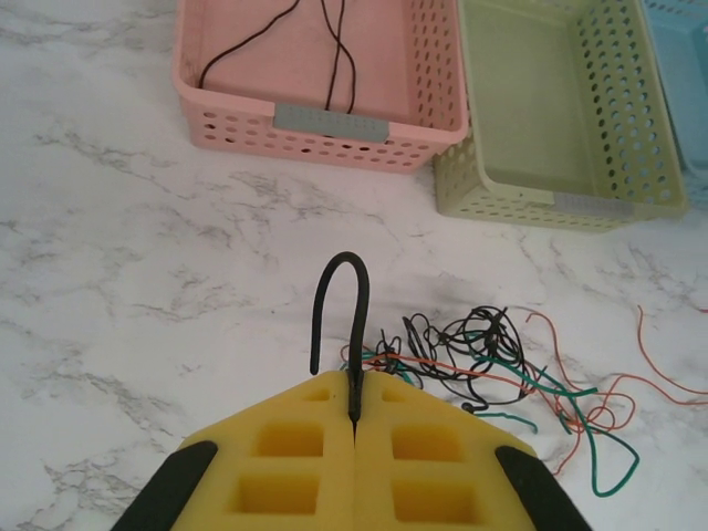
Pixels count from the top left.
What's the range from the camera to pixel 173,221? 32.5 cm
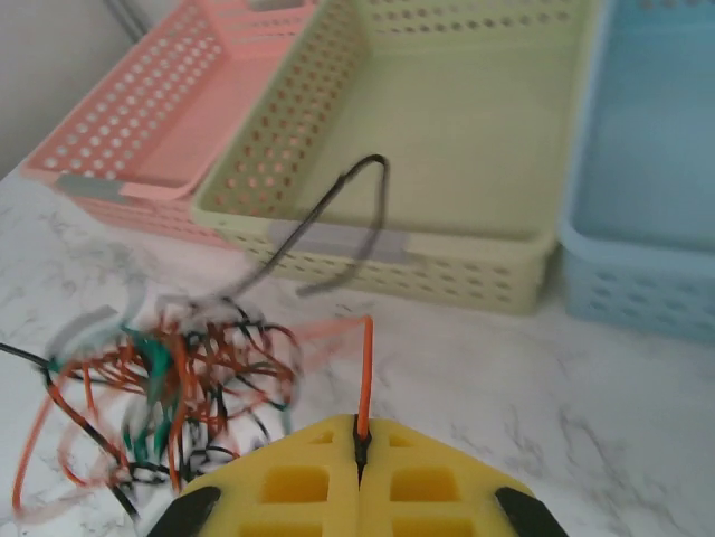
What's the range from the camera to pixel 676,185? 26.9 cm
